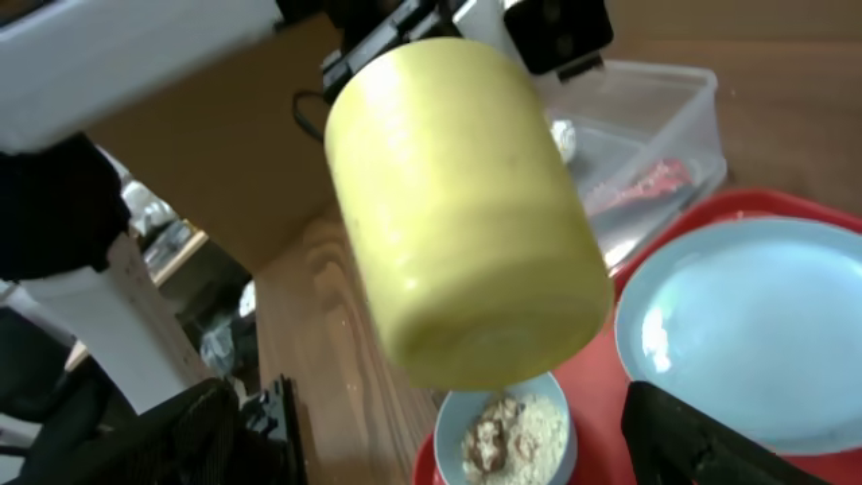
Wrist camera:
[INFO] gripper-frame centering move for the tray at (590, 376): 14 centimetres to the right, 19 centimetres down
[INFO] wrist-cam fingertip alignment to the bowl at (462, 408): 3 centimetres to the right, 23 centimetres down
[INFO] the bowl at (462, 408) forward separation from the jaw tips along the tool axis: 22 centimetres
